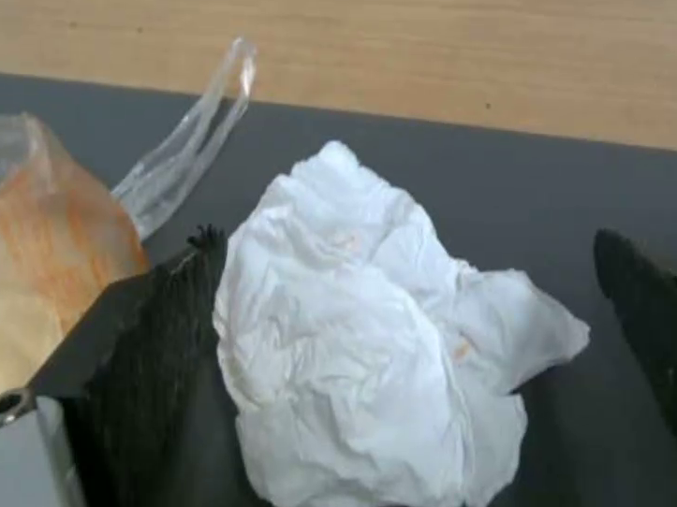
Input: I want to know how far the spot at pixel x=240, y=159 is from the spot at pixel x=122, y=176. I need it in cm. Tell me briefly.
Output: Around 5 cm.
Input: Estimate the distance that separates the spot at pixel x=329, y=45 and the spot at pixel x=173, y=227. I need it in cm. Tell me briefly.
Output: Just about 12 cm.
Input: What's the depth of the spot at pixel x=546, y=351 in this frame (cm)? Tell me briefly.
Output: The spot at pixel x=546, y=351 sits about 12 cm away.
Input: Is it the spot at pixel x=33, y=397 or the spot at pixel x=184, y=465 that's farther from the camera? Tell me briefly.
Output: The spot at pixel x=184, y=465 is the farther one.
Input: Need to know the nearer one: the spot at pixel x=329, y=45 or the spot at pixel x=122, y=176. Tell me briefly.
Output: The spot at pixel x=122, y=176 is closer to the camera.
